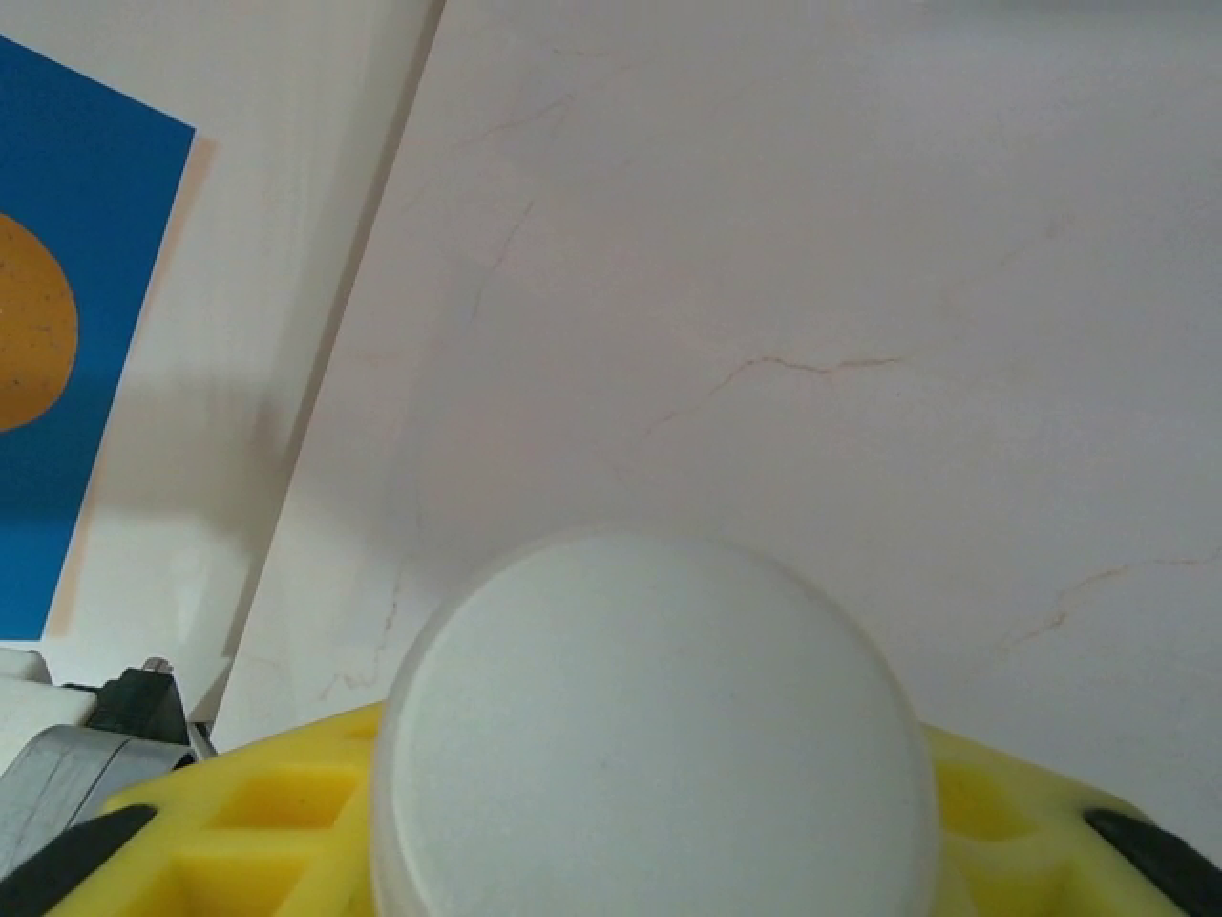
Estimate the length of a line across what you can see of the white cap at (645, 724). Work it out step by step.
Real size ≈ 4.2 cm
Opposite edges: (384, 724), (915, 724)
Size in the image = 915 - 384 = 531 px
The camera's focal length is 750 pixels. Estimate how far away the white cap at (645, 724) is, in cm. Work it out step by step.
Distance from the camera = focal length · real size / size in the image = 750 · 4.2 / 531 = 5.9 cm
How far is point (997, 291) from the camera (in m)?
0.269
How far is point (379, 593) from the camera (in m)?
0.502
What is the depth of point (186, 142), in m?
0.557
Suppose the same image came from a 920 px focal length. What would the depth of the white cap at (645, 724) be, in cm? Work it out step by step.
Distance from the camera = focal length · real size / size in the image = 920 · 4.2 / 531 = 7.3 cm
